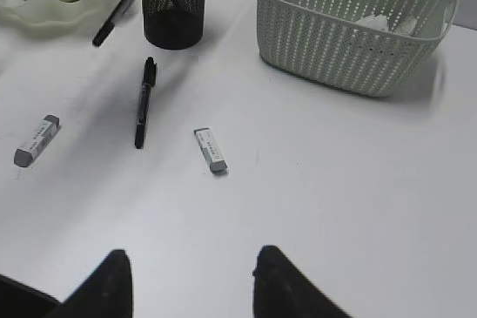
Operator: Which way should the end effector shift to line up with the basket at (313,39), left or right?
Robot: right
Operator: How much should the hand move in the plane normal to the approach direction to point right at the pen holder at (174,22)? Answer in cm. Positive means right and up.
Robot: [-1.6, +4.9]
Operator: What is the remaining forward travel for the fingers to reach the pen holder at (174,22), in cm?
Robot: 42.3
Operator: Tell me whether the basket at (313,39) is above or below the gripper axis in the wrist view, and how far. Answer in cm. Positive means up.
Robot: +3.4
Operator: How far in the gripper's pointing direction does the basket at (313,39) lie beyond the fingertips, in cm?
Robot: 36.6
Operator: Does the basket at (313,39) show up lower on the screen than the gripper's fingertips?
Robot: no
